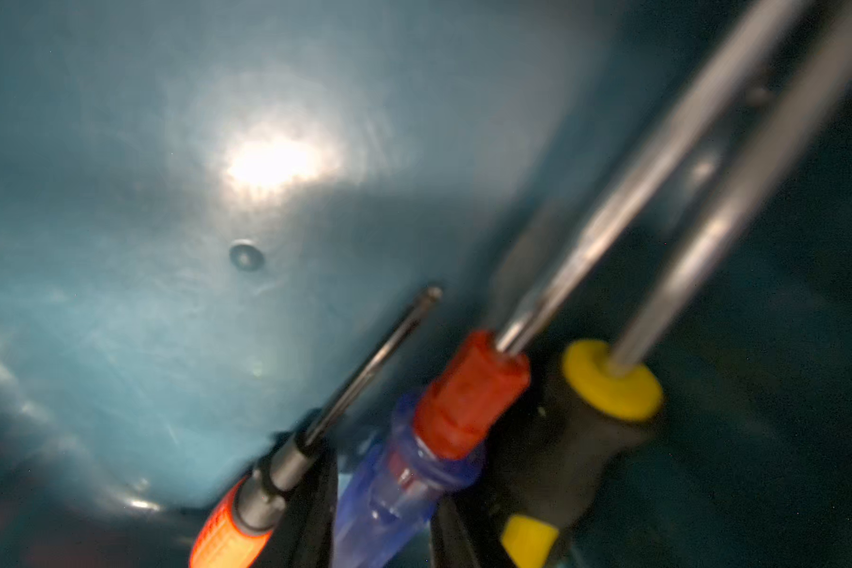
Q: The orange-handled screwdriver at x=228, y=531 closer than 8 cm to the fingertips?
[1] Yes
[2] No
A: 1
